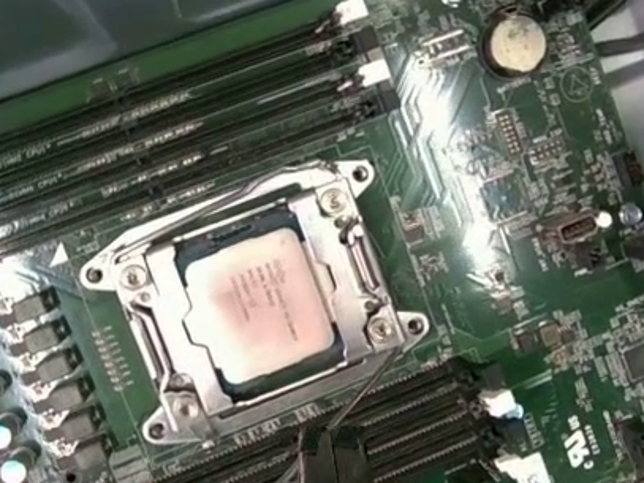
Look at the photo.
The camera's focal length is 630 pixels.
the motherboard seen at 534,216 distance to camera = 22.5 cm
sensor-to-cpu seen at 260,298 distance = 20.5 cm
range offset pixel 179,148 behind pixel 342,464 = 7.0 cm
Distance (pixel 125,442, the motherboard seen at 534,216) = 16.1 cm
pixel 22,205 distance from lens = 19.7 cm
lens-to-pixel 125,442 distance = 21.0 cm
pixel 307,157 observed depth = 21.1 cm
